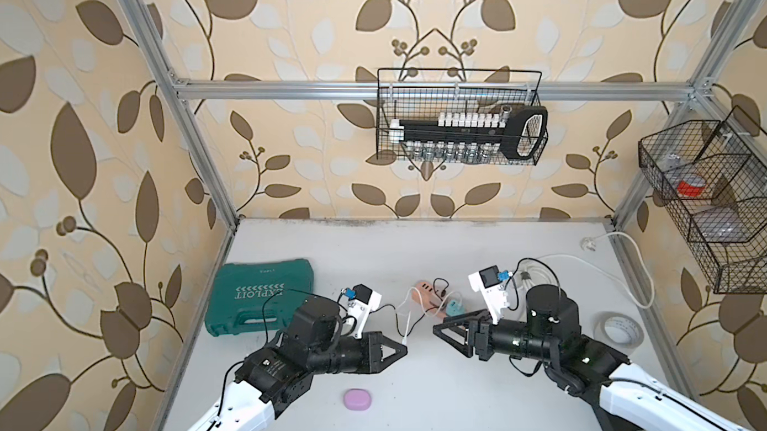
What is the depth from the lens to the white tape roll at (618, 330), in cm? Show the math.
Physical size ≈ 11.3 cm
Opposite edges: (593, 330), (643, 330)
Apparent size = 643 − 593 = 50 px
Focal length ≈ 410 px
Distance = focal length × physical size / apparent size = 410 × 11.3 / 50 = 92.7 cm
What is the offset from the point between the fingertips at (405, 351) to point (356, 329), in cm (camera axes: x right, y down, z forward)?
-8.1, -5.0, -5.8
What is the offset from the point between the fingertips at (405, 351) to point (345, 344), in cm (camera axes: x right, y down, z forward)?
-9.6, -3.0, -8.5
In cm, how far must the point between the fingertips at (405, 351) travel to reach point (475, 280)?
18.2
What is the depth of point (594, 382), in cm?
54.1
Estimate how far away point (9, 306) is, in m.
0.57
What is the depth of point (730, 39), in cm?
83.1
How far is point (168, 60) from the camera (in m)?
0.91
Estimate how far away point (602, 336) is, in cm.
94.3
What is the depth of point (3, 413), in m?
0.56
